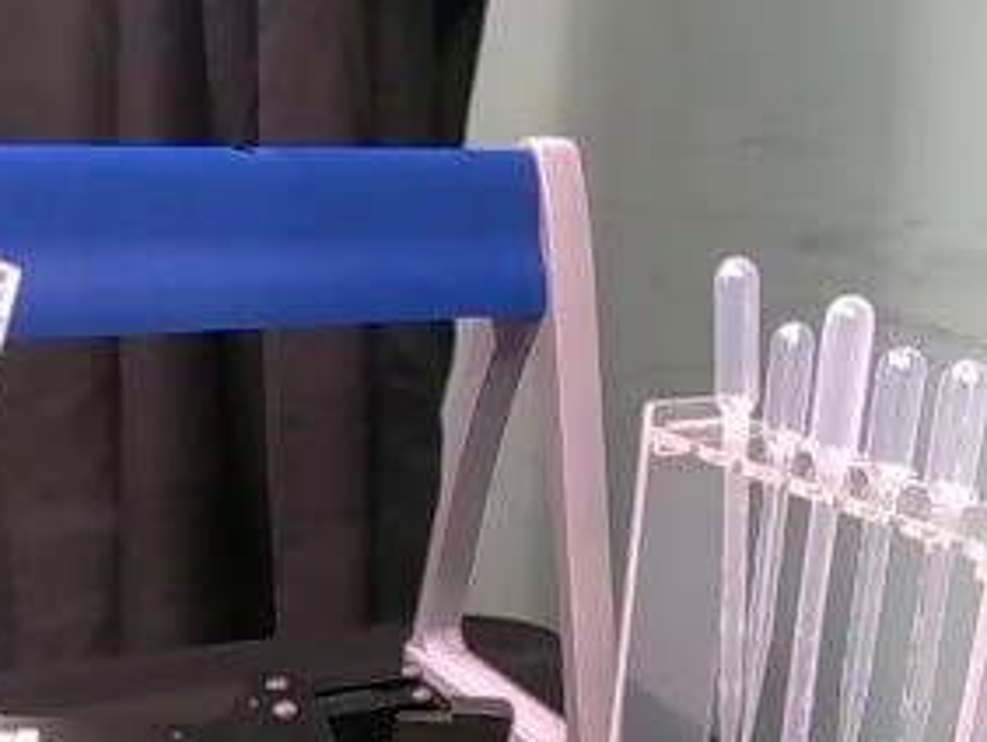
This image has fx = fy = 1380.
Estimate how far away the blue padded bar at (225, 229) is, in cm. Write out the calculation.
Real size ≈ 6.7 cm
Endpoints: (225, 148), (225, 327)
Size in pixels = 327 - 148 = 179 px
Distance = focal length × real size / size in pixels = 1380 × 6.7 / 179 = 51.7 cm
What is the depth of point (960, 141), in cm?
84.5
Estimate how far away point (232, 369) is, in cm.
104.4
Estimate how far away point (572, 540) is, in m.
0.61
